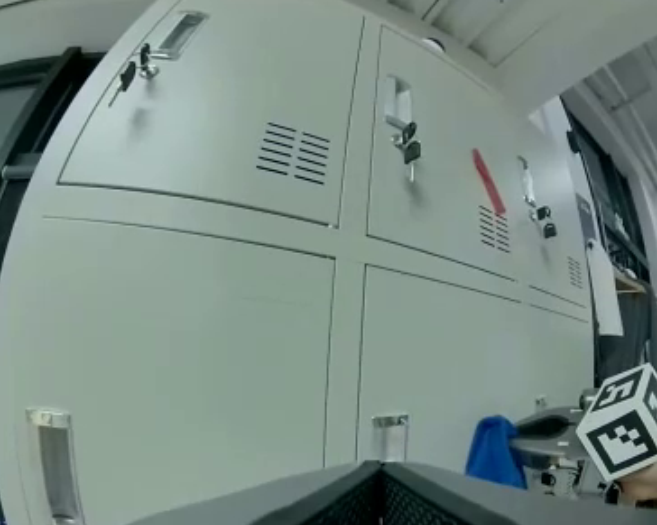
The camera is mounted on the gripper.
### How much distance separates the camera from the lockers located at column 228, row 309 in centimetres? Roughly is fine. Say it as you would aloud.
twenty-one centimetres

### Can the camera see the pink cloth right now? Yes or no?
no

